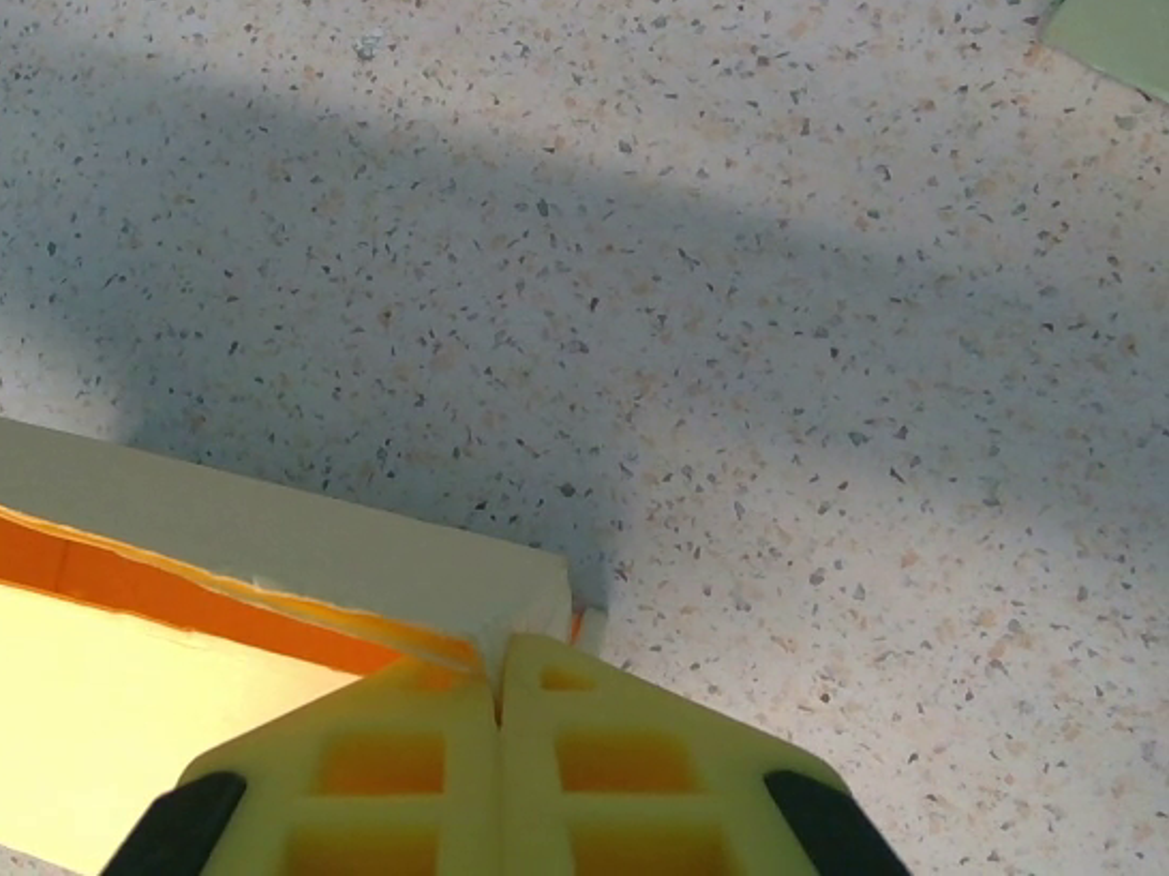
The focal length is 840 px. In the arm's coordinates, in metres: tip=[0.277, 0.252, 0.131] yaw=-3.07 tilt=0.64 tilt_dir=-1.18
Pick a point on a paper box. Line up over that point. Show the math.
Paper box: pixel (1112, 20)
Spot straight below the gripper: (610, 578)
Error right in the picture ~ 0.114 m
Error up in the picture ~ 0.121 m
Picture right, in the arm's axes = (cos(yaw), sin(yaw)) = (cos(-3.07), sin(-3.07)) = (-0.997, -0.072)
Picture up, in the arm's axes = (-sin(yaw), cos(yaw)) = (0.072, -0.997)
Move = error right * picture right + error up * picture up = 0.114 * (-0.997, -0.072) + 0.121 * (0.072, -0.997) = (-0.105, -0.129) m
Goal = tip + move = (0.277, 0.252) + (-0.105, -0.129) = (0.172, 0.123) m
Length of the move = sqrt((-0.105)**2 + (-0.129)**2) = 0.166 m
Lined up to begin with (within 0.02 m)? 0.166 >= 0.02, so no
